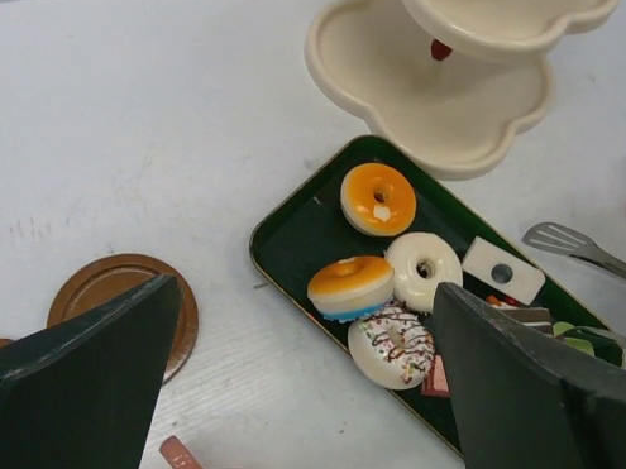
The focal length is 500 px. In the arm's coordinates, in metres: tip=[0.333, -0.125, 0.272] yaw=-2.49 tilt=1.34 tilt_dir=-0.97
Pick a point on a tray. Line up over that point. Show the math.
Tray: pixel (305, 234)
Where the gripper would land: (246, 397)
Gap right in the image ≈ 0.041 m
Gap up in the image ≈ 0.139 m
Image right, in the arm's axes = (cos(yaw), sin(yaw)) = (cos(-2.49), sin(-2.49)) = (-0.795, -0.606)
Image up, in the arm's axes = (-sin(yaw), cos(yaw)) = (0.606, -0.795)
Move = gap right × image right + gap up × image up = 0.041 × (-0.795, -0.606) + 0.139 × (0.606, -0.795) = (0.052, -0.135) m
Target = tip + move = (0.333, -0.125) + (0.052, -0.135) = (0.385, -0.260) m
Length of the move = √(0.052² + (-0.135)²) = 0.145 m
Lined up to begin with (within 0.02 m)? 0.145 ≥ 0.02, so no
